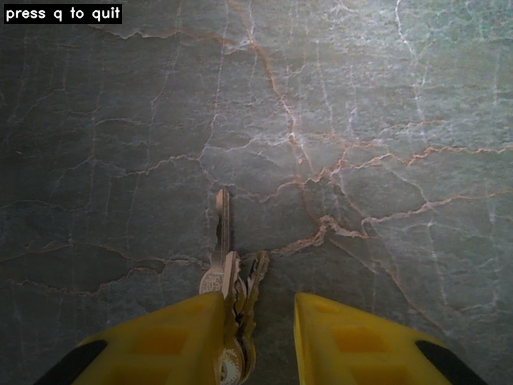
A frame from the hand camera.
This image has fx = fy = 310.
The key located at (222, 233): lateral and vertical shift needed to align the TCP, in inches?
0.5 to the left and 0.6 up
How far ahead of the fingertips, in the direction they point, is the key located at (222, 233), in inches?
0.6
